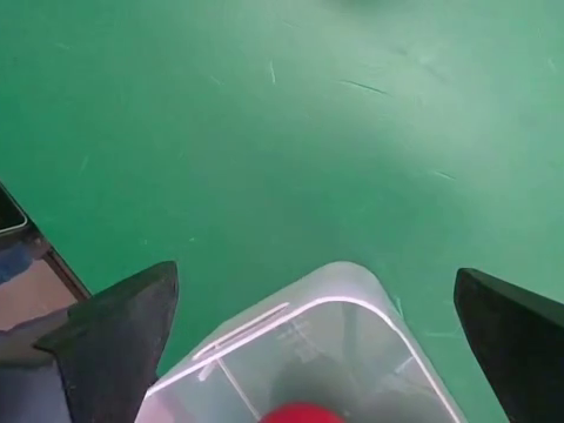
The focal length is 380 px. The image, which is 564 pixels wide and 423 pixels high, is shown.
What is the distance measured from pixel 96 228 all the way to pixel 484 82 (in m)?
0.261

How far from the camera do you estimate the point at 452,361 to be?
0.757 ft

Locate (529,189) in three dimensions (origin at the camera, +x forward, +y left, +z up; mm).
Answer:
(204, -134, 12)

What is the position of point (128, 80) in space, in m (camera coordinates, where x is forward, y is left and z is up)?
(0.245, 0.099, 0.084)

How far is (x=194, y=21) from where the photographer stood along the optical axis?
0.230 m

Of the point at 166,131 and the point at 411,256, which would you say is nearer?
the point at 411,256

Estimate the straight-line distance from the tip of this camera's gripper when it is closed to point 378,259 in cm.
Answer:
13.0

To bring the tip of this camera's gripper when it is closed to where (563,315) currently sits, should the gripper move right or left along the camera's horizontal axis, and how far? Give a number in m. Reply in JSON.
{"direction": "right", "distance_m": 0.045}

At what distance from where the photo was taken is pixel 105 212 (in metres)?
0.266

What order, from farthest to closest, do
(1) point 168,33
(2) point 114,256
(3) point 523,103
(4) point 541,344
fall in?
1. (2) point 114,256
2. (1) point 168,33
3. (3) point 523,103
4. (4) point 541,344

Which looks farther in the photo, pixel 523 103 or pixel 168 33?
pixel 168 33

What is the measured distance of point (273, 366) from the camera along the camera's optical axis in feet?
0.837

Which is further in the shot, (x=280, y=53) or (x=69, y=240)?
(x=69, y=240)

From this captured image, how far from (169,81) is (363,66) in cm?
11.9

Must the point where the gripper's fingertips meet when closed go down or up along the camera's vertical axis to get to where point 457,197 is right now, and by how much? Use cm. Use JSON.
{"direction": "up", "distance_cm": 2.7}

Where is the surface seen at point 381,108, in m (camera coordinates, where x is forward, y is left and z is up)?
(0.214, -0.056, 0.058)

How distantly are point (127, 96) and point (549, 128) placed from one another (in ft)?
0.811

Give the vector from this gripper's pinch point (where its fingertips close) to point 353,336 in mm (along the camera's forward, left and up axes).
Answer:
(131, -34, -60)

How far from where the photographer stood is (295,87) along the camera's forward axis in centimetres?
22.3

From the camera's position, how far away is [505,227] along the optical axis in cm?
21.0

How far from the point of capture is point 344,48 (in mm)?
213

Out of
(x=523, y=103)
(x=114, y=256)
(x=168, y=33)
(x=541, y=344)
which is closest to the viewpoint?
(x=541, y=344)

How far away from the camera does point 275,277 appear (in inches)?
9.73

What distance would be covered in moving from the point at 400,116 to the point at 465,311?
139mm

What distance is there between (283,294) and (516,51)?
7.29 inches

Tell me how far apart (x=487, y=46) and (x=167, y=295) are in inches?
7.87

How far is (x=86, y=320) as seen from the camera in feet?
0.226
